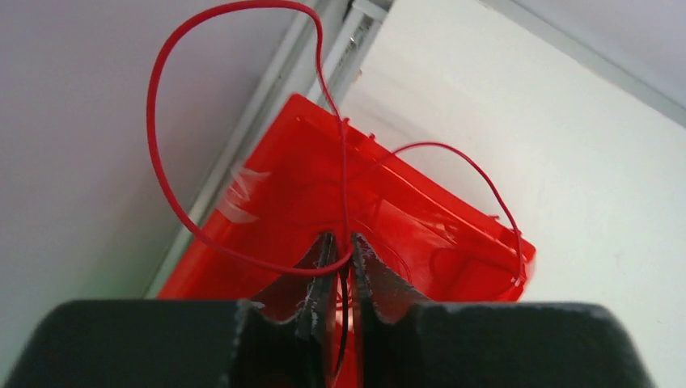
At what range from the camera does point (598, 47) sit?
263mm

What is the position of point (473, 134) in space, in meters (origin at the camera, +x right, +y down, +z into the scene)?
(0.090, -0.045, 0.253)

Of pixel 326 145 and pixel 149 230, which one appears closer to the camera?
pixel 326 145

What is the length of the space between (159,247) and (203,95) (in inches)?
4.38

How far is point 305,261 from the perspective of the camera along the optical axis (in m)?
0.11

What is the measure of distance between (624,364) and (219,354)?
3.7cm

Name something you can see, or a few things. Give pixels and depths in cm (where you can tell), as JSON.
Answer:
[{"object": "red bin", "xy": [421, 234], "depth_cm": 24.1}, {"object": "thin red cable", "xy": [154, 121]}]

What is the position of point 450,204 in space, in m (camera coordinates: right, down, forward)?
(0.050, 0.003, 0.170)

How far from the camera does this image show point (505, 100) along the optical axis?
255 millimetres

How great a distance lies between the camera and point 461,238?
0.21 meters

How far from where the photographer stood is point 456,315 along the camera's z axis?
0.03m

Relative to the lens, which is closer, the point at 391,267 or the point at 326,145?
the point at 326,145

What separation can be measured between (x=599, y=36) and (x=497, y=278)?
0.20 metres

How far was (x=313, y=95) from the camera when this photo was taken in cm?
25.4

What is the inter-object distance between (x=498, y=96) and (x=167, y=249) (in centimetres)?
26.6

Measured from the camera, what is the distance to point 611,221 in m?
0.26

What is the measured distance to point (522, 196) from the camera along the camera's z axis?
0.840ft

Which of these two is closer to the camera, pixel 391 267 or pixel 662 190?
pixel 391 267
